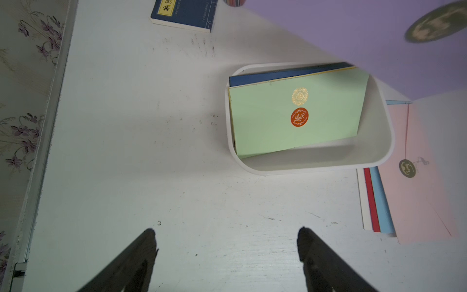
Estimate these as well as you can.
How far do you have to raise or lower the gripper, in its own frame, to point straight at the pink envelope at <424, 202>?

down by 11.9 cm

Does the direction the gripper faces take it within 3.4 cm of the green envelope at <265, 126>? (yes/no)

no

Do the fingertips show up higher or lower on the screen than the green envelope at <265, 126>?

lower

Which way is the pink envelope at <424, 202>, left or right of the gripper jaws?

right

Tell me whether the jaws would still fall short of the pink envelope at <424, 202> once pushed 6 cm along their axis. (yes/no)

yes

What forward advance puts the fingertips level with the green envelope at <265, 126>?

17.6 cm

